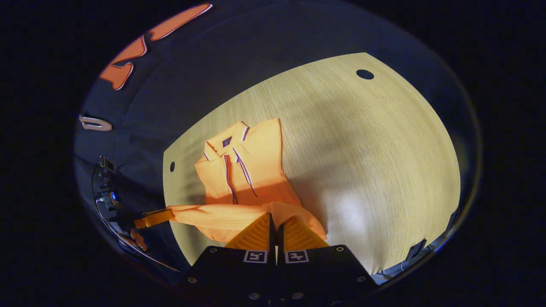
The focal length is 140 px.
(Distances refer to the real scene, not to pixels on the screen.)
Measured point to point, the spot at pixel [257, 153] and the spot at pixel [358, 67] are 476 millimeters apart.
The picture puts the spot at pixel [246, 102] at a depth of 408 millimeters.
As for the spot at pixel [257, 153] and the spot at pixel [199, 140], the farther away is the spot at pixel [199, 140].
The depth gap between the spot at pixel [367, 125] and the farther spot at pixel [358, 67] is 44 millimeters.
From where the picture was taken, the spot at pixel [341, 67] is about 321 millimeters away.
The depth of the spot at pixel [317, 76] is 341 millimeters.
